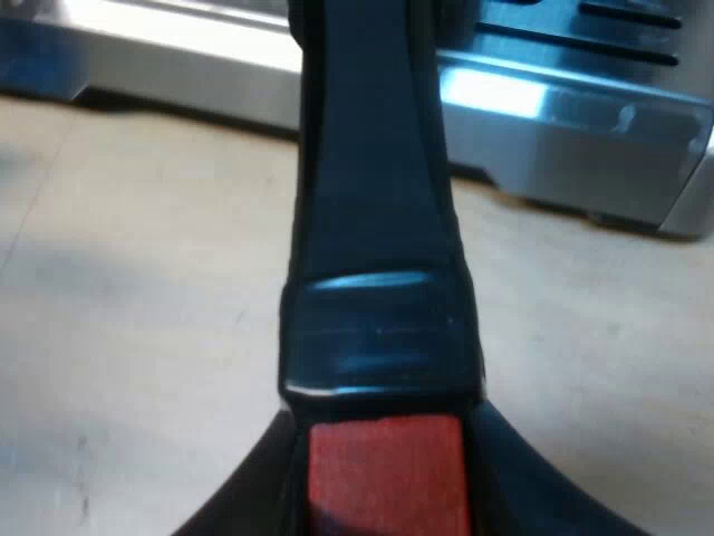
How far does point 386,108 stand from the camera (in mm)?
101

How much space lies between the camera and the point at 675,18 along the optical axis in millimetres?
227

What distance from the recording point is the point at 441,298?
9.0 centimetres

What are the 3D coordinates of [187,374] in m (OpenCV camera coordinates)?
(-0.064, 0.034, 0.244)

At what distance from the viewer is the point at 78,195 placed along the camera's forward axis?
0.892 feet

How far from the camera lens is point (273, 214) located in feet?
0.878

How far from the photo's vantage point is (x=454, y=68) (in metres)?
0.225

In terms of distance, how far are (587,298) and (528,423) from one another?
52 mm

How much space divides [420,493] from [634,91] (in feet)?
0.581

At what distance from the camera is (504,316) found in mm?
250

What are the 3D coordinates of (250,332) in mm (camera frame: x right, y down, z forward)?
(-43, 19, 250)

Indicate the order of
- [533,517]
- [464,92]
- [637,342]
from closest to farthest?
[533,517] < [464,92] < [637,342]

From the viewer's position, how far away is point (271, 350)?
24.7cm

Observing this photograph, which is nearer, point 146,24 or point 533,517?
point 533,517

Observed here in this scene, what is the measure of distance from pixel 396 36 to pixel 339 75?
1.1cm

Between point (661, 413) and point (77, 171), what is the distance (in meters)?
0.238

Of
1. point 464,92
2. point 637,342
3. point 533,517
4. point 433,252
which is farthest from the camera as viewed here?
point 637,342

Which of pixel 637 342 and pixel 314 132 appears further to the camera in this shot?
pixel 637 342

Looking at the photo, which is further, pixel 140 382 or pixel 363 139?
pixel 140 382

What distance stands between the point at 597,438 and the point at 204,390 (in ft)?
0.449

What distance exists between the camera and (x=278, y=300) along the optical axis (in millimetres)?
249

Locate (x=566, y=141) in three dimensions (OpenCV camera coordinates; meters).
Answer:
(0.065, -0.045, 0.223)

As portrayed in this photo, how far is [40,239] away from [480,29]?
0.181 metres
